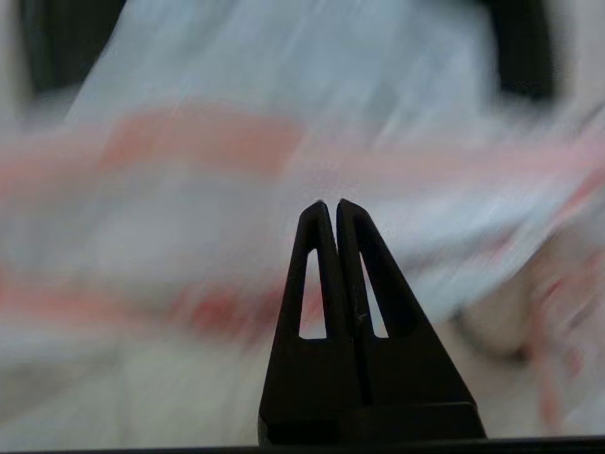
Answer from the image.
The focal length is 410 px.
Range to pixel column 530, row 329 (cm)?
It's about 56.2 cm away.
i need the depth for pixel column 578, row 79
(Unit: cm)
Roughly 60.3 cm.
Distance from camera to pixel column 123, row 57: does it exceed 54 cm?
no
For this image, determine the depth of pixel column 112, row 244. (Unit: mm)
Roughly 420 mm.
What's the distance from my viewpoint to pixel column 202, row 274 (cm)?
The camera is 44.8 cm from pixel column 202, row 274.
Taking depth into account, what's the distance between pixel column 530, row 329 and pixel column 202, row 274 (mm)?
They're about 449 mm apart.
